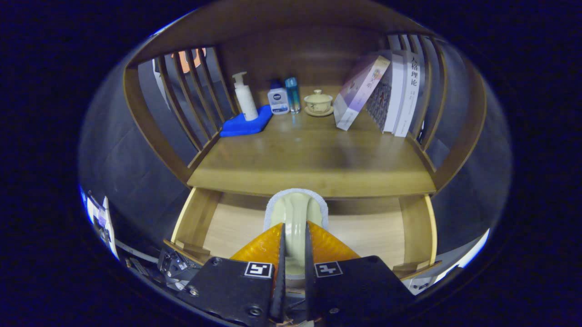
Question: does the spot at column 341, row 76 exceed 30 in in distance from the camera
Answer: no

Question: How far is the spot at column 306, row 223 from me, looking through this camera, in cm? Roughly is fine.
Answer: 13 cm from the camera.

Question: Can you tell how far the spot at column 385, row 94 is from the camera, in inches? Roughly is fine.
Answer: About 10 in.

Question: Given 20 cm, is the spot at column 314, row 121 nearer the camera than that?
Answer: no

